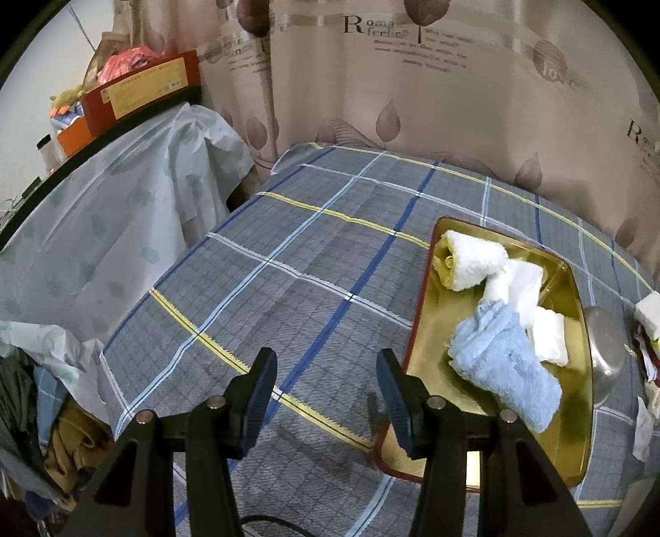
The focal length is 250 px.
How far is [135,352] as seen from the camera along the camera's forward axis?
205 millimetres

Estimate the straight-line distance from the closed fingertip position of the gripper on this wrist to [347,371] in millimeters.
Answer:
72

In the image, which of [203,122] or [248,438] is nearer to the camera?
[248,438]

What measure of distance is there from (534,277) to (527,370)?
0.105 metres

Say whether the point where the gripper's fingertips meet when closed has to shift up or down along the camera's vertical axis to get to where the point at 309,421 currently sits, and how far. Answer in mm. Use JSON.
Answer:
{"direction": "down", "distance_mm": 66}

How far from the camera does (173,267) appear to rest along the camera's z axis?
27.9 cm

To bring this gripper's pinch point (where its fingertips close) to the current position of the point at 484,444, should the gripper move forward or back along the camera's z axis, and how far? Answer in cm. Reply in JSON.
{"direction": "back", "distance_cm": 7.1}

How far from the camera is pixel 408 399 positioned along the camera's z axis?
0.259 feet

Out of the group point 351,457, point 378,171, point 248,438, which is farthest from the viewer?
point 378,171

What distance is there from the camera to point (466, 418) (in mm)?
69

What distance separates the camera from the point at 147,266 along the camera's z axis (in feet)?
1.895

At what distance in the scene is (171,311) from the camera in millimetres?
237

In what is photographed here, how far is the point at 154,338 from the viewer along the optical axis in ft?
0.707

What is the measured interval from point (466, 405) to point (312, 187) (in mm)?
350

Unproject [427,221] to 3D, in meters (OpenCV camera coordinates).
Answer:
(0.133, -0.082, 0.304)

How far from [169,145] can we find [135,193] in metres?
0.154

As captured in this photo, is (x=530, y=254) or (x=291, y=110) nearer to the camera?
(x=530, y=254)

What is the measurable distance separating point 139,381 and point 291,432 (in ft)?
0.520

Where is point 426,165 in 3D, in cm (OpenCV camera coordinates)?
(18.6, -21.9, 40.3)

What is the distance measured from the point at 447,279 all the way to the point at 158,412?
29.2 cm

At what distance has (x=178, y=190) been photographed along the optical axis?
0.577 m

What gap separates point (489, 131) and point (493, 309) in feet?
1.137

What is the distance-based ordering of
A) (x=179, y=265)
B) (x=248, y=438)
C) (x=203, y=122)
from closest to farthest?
(x=248, y=438) → (x=179, y=265) → (x=203, y=122)

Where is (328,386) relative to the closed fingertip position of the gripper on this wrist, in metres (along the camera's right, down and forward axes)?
(0.003, 0.044, 0.054)

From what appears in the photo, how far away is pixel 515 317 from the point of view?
16.4cm

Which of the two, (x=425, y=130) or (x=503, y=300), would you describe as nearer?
(x=503, y=300)

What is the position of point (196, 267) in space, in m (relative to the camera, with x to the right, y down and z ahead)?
(-0.156, -0.021, 0.276)
